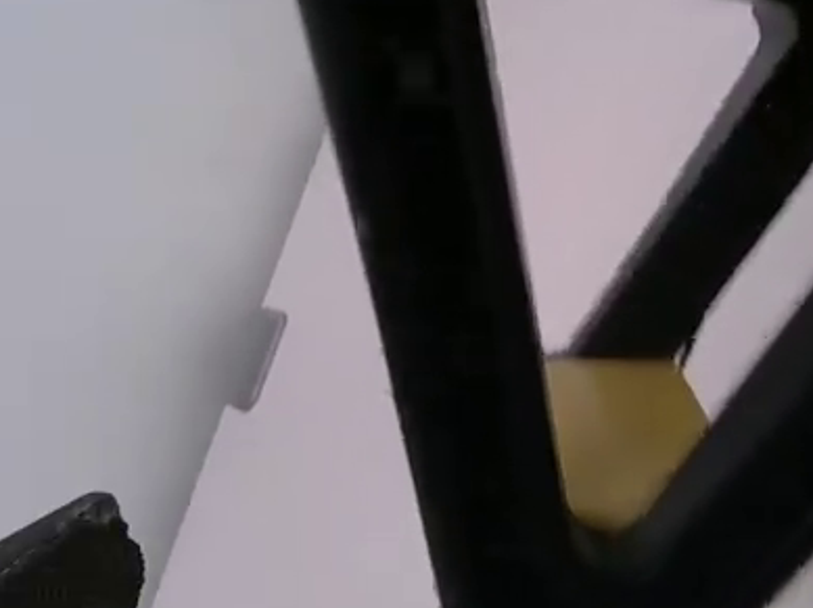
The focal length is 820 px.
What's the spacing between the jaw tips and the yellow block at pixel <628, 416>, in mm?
My estimate: 28 mm.
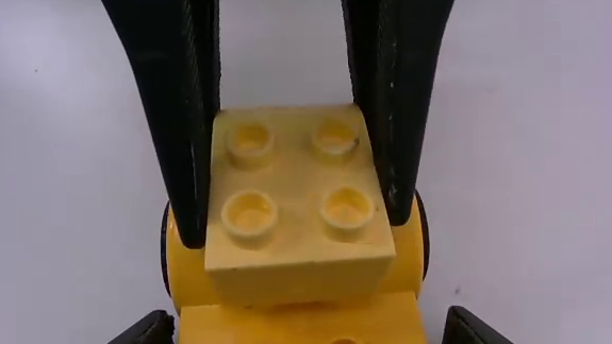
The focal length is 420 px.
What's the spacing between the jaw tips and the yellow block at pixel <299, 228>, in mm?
My estimate: 33 mm.
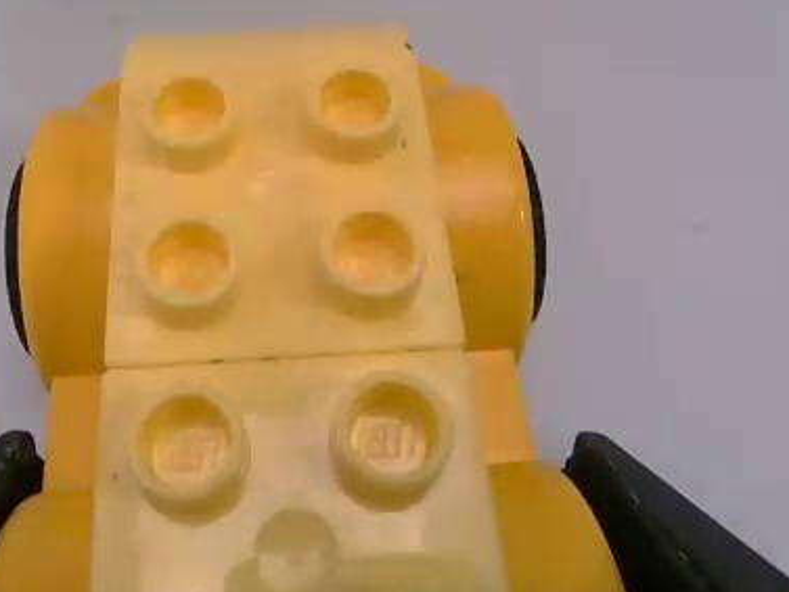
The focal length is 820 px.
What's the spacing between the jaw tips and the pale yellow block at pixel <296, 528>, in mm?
My estimate: 30 mm.
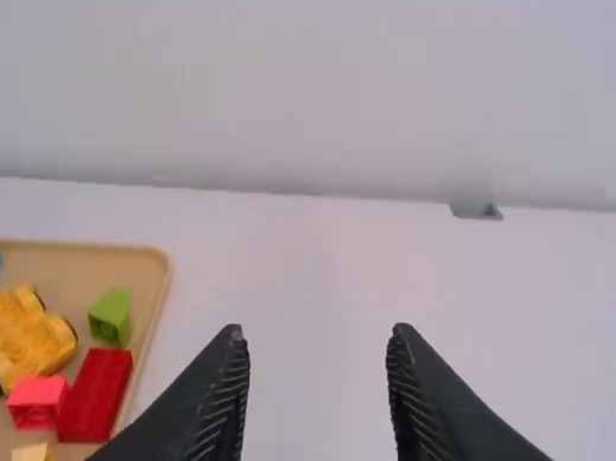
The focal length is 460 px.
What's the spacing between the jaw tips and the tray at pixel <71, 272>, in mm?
My estimate: 425 mm.
